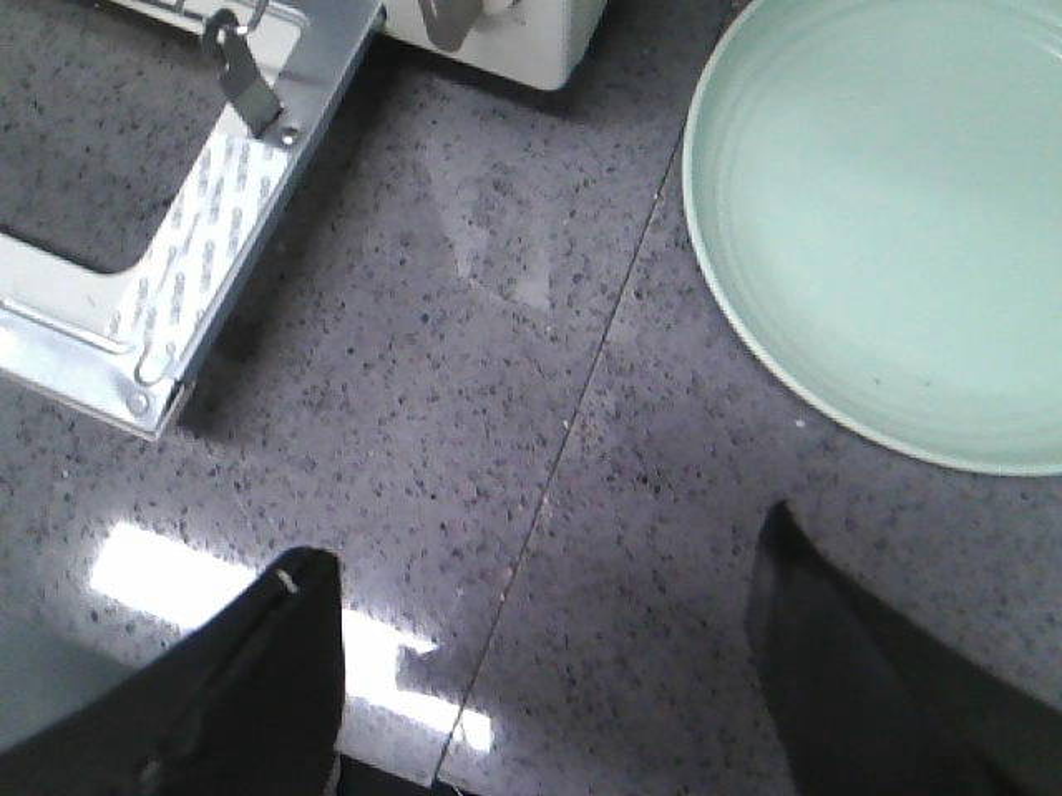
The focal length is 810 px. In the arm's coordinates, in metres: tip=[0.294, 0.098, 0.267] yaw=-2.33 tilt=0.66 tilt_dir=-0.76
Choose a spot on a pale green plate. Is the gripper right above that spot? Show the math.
Pale green plate: pixel (872, 174)
Going straight down, the gripper lands at: (547, 620)
Error right in the image ≈ 0.120 m
Error up in the image ≈ 0.151 m
Image right, in the arm's axes = (cos(yaw), sin(yaw)) = (cos(-2.33), sin(-2.33)) = (-0.688, -0.725)
Image up, in the arm's axes = (-sin(yaw), cos(yaw)) = (0.725, -0.688)
Move = error right × image right + error up × image up = 0.120 × (-0.688, -0.725) + 0.151 × (0.725, -0.688) = (0.027, -0.191) m
New position = tip + move = (0.294, 0.098) + (0.027, -0.191) = (0.321, -0.093) m
Length of the move = √(0.027² + (-0.191)²) = 0.193 m
Lined up (within 0.02 m)? 0.193 ≥ 0.02, so no
